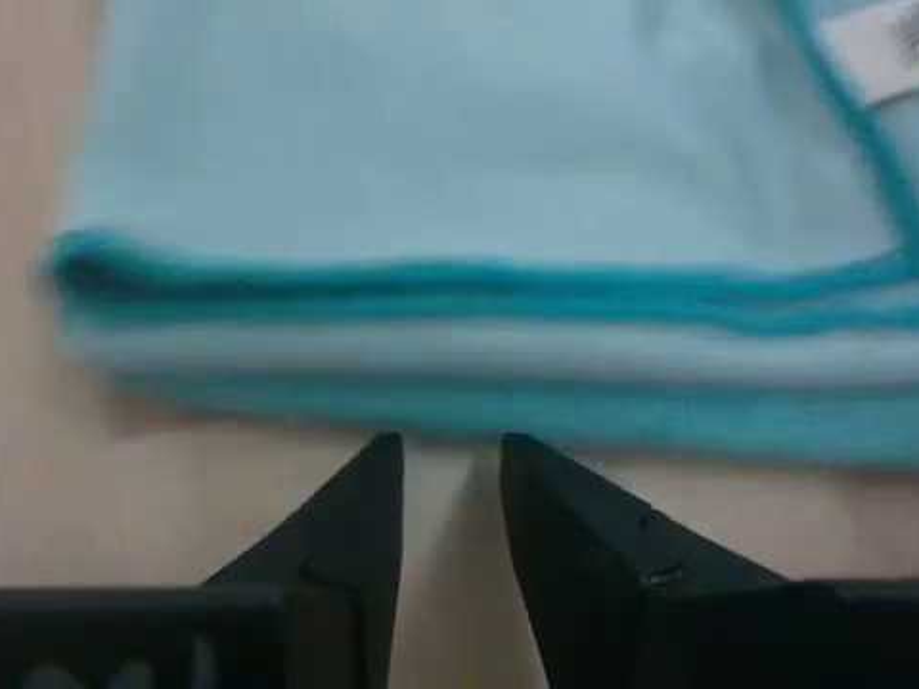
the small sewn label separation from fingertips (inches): 5.5
